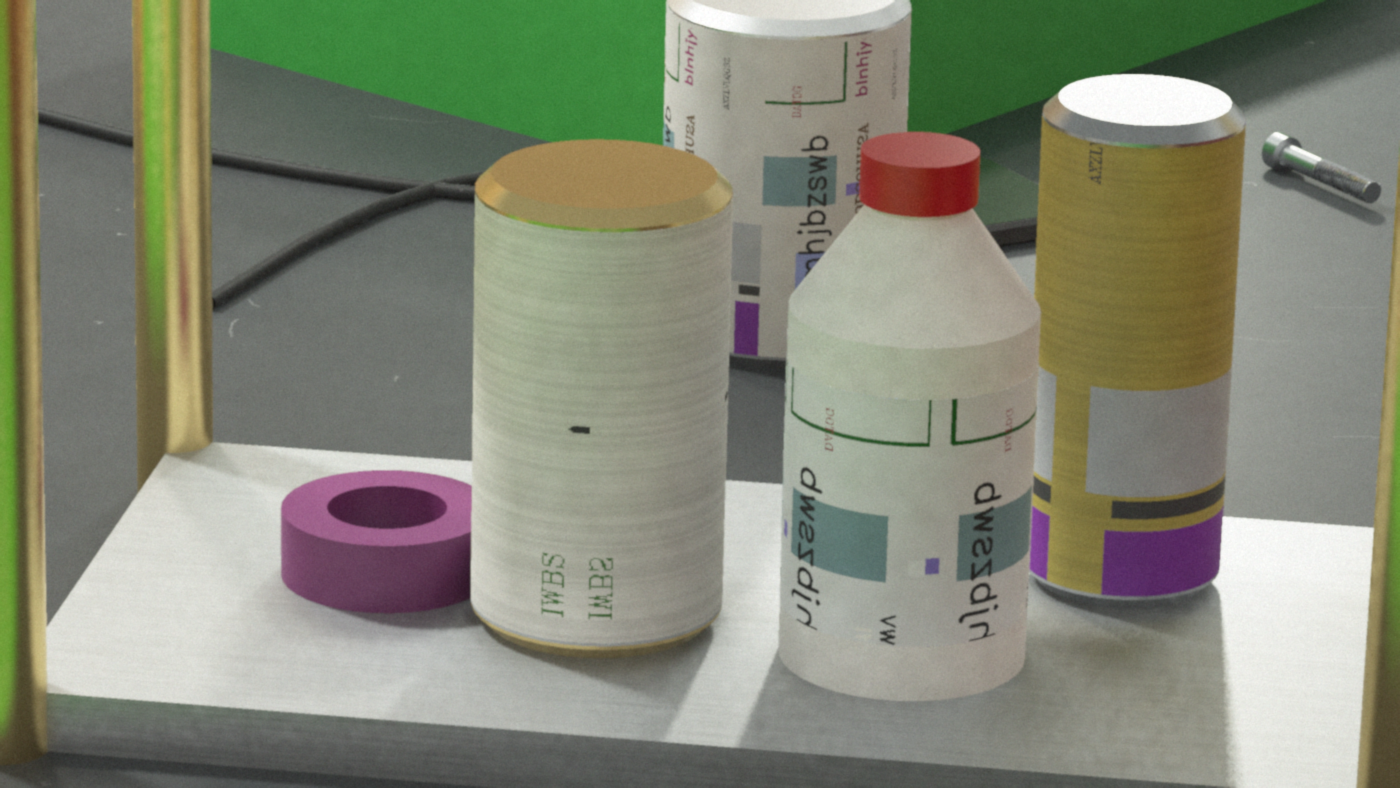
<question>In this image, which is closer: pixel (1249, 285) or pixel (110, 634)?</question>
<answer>pixel (110, 634)</answer>
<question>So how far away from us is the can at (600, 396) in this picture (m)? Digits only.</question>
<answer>1.45</answer>
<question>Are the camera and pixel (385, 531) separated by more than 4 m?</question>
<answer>no</answer>
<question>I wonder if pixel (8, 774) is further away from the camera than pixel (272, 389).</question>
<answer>no</answer>
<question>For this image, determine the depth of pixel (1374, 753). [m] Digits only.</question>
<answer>1.39</answer>
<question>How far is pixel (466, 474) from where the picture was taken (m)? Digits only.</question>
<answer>1.60</answer>
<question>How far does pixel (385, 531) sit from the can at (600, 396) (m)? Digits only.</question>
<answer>0.09</answer>
